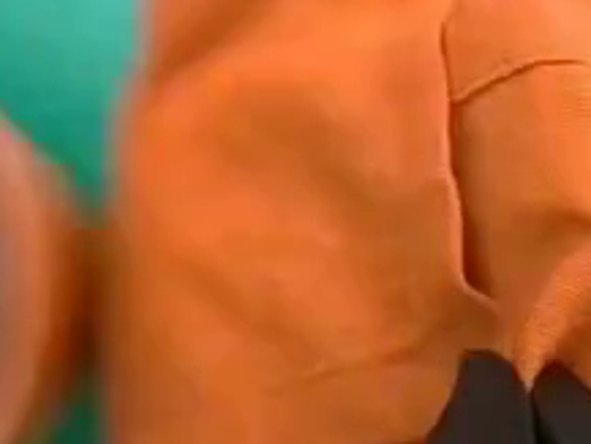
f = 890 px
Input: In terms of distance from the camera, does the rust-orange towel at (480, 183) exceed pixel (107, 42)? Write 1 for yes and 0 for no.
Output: 0
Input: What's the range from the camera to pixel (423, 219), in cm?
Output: Around 11.6 cm.
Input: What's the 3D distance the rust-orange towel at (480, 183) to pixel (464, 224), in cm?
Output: Somewhere around 0.6 cm.
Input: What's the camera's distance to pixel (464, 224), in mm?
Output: It's 114 mm away.
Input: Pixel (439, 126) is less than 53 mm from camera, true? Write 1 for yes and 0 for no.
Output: 0
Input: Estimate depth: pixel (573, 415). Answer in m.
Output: It's about 0.083 m away.
